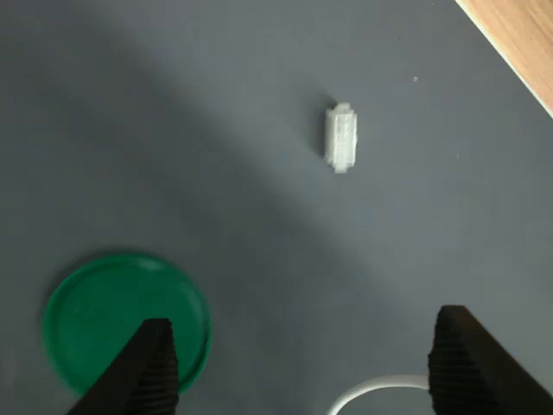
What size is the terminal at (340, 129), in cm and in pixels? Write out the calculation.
Physical span ~ 3.3 cm
Edge pixels: (340, 103), (340, 173)
Apparent span = 173 - 103 = 70 px
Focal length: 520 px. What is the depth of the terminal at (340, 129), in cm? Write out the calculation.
Depth = focal length * physical span / apparent span = 520 * 3.3 / 70 = 24.5 cm
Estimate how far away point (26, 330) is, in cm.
27.9
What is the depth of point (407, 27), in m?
0.244
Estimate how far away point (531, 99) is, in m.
0.253
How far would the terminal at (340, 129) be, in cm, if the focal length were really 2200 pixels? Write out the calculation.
Depth = focal length * physical span / apparent span = 2200 * 3.3 / 70 = 103.7 cm
